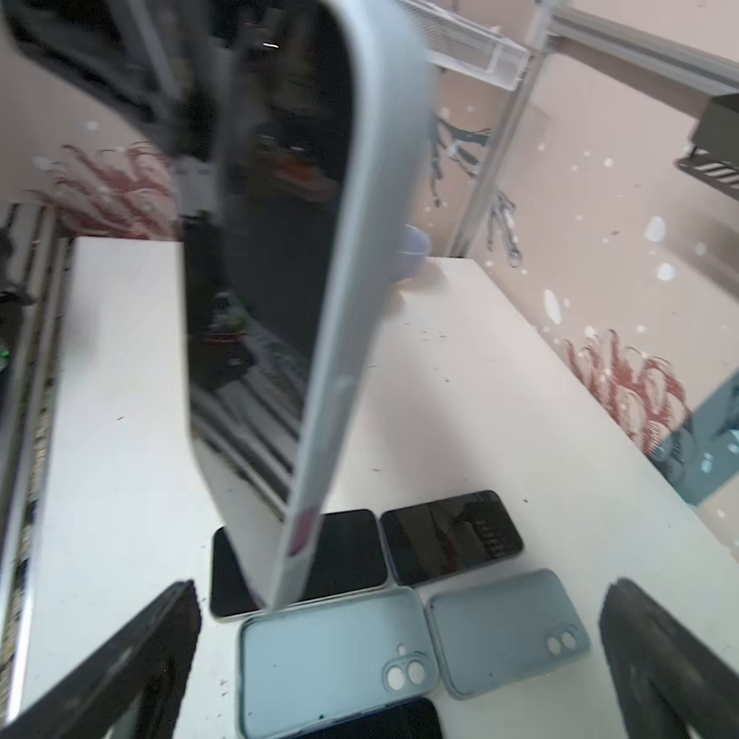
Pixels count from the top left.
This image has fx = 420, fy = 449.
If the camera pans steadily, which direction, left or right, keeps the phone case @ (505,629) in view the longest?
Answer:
right
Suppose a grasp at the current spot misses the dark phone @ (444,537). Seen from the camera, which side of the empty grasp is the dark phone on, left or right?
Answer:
right
